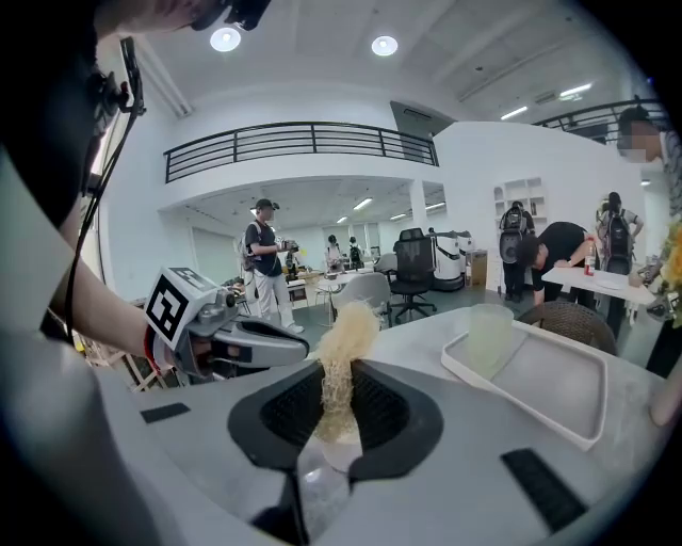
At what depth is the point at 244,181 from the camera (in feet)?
6.996

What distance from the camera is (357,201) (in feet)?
13.469

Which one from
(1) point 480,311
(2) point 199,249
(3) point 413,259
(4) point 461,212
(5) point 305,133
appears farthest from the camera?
(2) point 199,249

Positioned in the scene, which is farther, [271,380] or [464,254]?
[464,254]

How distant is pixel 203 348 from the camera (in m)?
0.129

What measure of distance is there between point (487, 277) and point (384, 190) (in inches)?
114.28

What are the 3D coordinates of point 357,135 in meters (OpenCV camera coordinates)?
(0.339, -2.890, 2.613)

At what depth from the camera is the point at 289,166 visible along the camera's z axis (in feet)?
7.456

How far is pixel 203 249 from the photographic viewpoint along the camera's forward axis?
3.304m

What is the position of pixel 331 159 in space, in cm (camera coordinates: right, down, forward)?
(-15.2, -208.8, 243.0)

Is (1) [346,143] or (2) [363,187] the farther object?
(2) [363,187]

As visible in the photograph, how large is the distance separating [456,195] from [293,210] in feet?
13.120

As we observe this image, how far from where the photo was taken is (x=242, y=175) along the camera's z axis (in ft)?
6.910

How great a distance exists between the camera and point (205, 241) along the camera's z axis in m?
3.411

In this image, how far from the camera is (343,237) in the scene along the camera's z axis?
512.5 centimetres

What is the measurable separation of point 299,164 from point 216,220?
120.02 inches

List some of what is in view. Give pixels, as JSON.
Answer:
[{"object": "cup", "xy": [489, 335]}, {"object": "tray", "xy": [553, 421]}]

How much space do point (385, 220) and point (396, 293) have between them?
12.158ft
